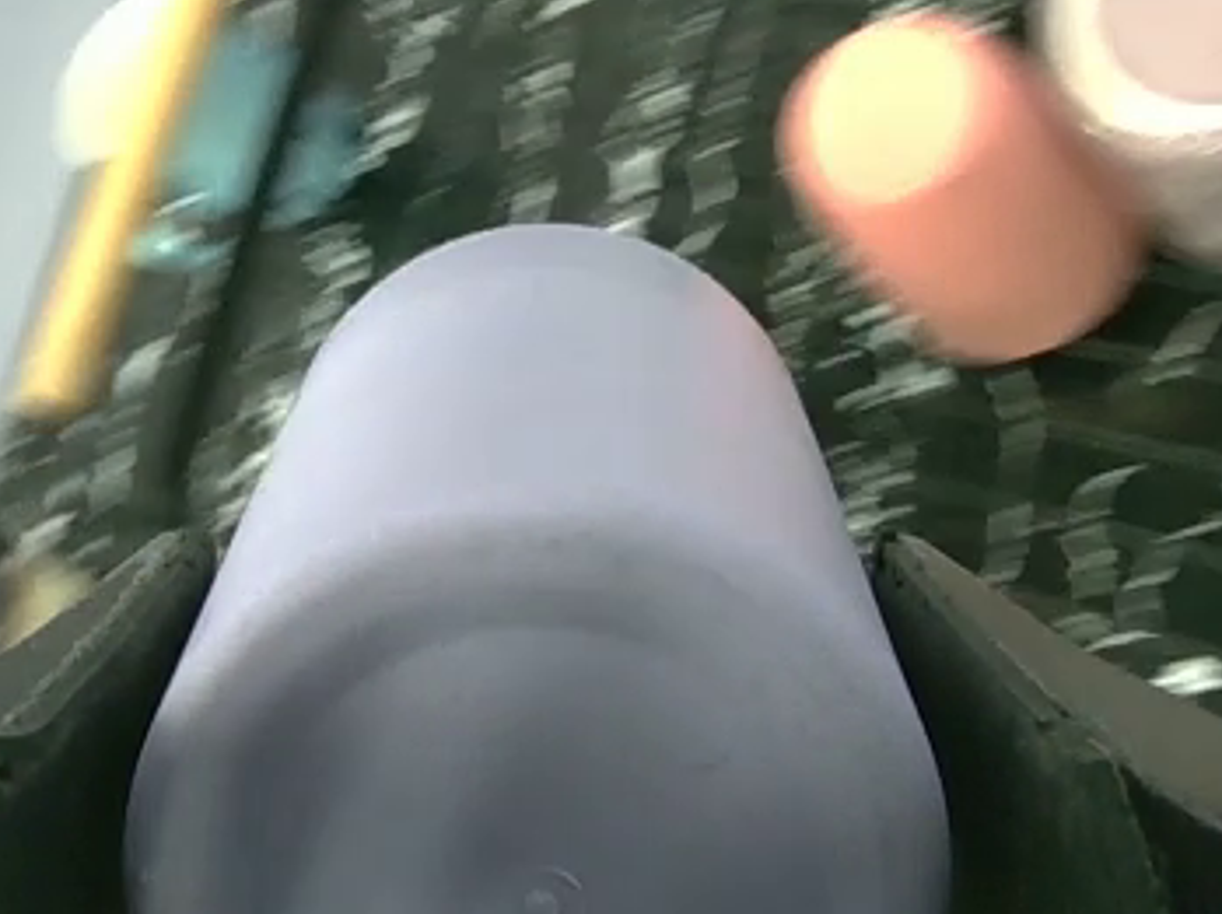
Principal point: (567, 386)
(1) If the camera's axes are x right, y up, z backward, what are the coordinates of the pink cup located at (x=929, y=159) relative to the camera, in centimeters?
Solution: (8.9, 5.6, -33.6)
